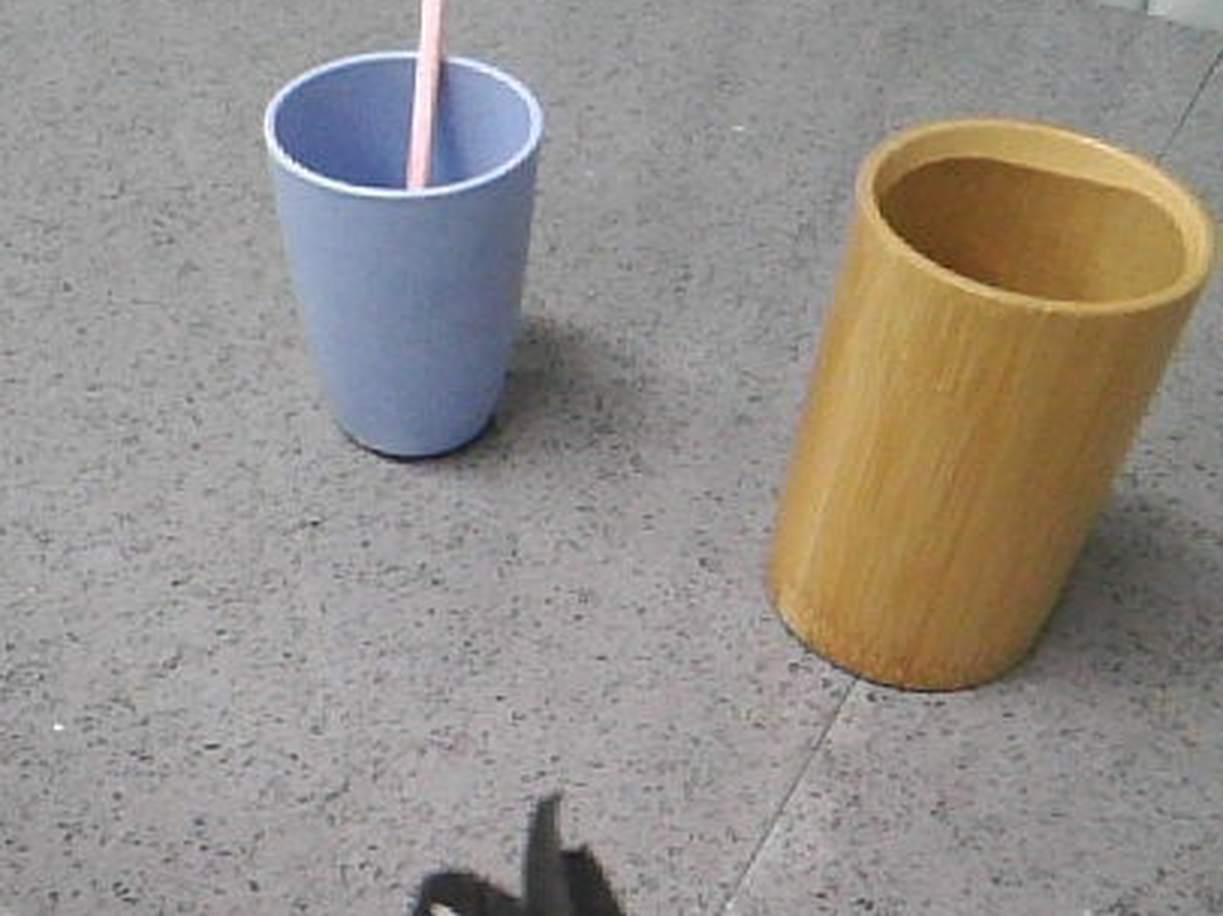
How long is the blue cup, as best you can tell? Estimated 121 millimeters.
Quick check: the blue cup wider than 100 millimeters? No
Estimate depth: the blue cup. Approximately 412 millimeters.
